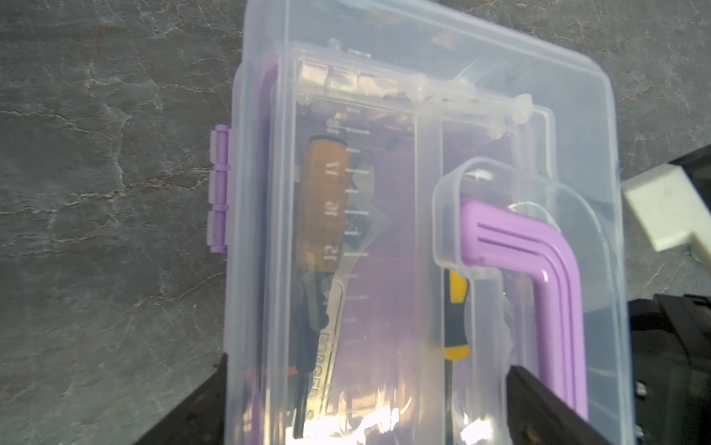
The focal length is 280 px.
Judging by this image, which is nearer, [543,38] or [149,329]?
[149,329]

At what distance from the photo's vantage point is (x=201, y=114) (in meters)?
0.182

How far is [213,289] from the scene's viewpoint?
174 mm

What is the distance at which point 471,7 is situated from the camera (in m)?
0.258

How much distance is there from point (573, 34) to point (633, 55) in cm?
10.5

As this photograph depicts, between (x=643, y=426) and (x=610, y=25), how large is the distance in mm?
404

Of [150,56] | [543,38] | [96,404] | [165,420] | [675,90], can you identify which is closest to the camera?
[165,420]

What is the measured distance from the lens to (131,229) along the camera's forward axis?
165mm

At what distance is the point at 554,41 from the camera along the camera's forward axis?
289 mm

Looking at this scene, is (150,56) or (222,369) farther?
(150,56)

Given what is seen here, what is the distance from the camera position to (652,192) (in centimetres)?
10.6

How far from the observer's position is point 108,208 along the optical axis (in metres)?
0.163

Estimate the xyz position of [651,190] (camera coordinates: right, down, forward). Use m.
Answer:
(0.116, -0.012, 0.106)

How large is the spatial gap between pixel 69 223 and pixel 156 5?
5.26 inches

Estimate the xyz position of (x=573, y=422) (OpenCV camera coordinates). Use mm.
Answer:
(54, 46, 67)

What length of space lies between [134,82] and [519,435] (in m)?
0.247

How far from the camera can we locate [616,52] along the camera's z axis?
323mm

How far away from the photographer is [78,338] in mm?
154

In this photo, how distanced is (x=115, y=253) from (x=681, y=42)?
66.5cm

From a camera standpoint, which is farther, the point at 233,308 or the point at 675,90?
the point at 675,90

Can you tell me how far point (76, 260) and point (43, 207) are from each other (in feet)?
0.103

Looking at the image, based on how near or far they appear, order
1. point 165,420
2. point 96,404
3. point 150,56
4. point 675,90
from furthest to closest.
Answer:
point 675,90 > point 150,56 > point 96,404 > point 165,420

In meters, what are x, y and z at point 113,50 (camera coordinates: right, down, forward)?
(-0.144, -0.096, 0.171)
